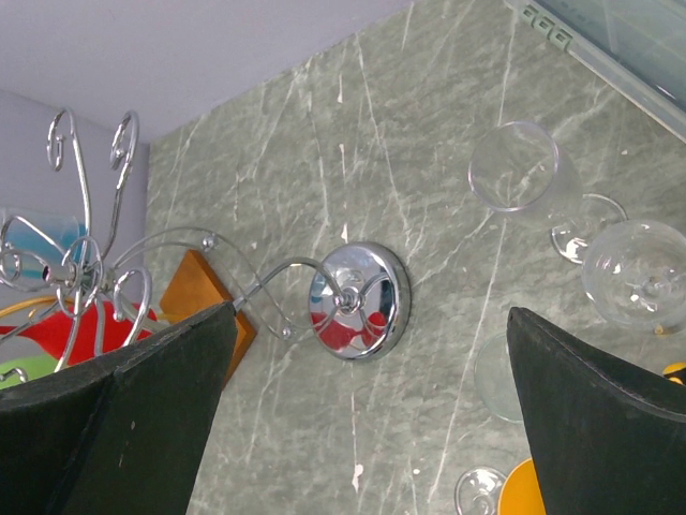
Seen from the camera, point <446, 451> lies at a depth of 48.3 centimetres.
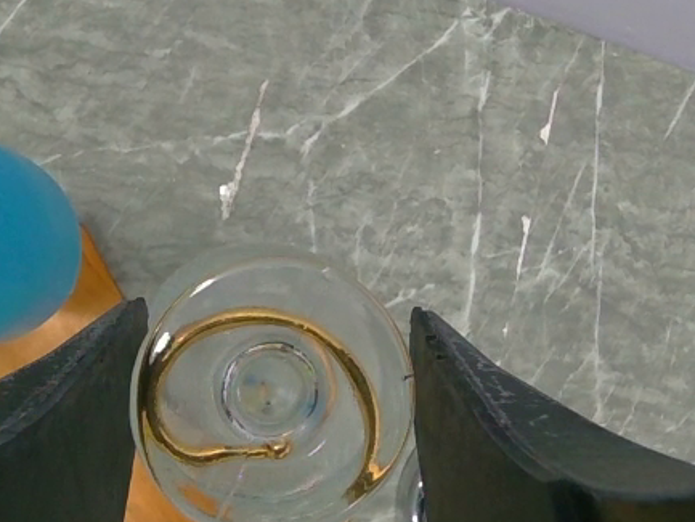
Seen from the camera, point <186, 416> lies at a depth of 13.8 centimetres.
